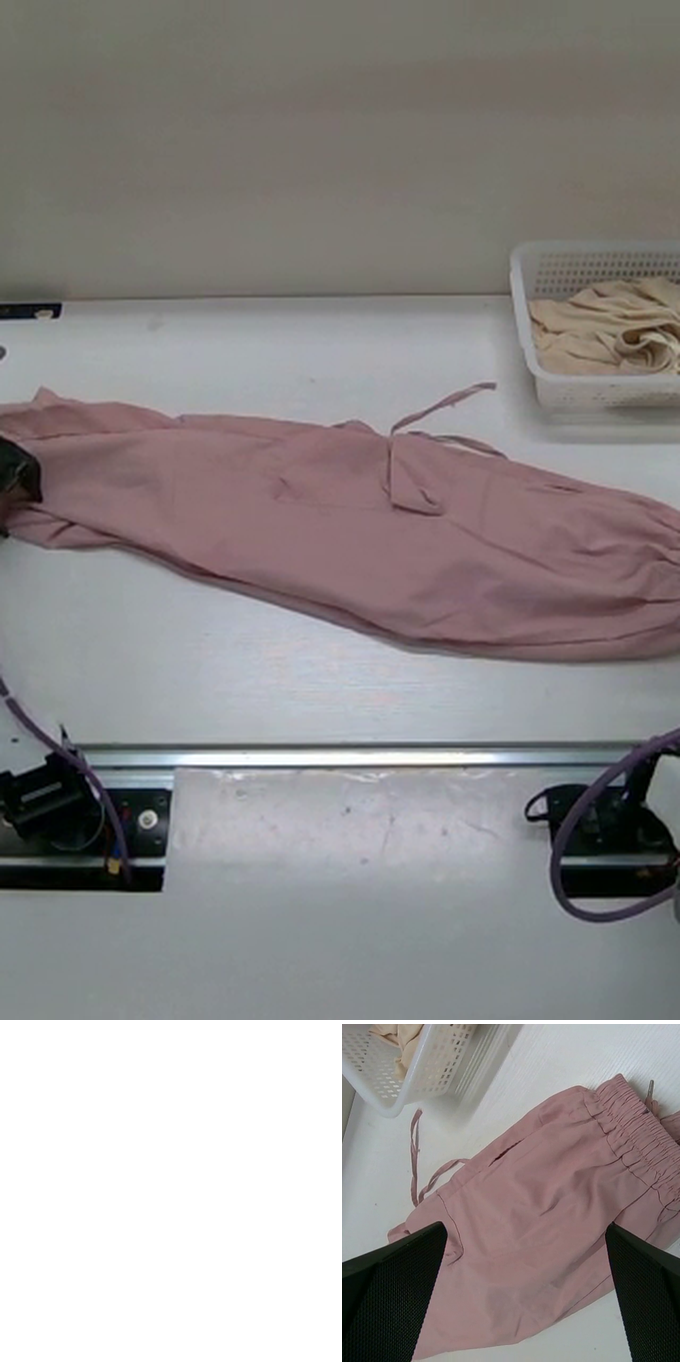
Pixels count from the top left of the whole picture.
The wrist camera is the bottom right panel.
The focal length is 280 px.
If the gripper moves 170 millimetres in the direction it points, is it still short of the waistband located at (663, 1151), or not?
no
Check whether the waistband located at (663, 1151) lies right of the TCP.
yes
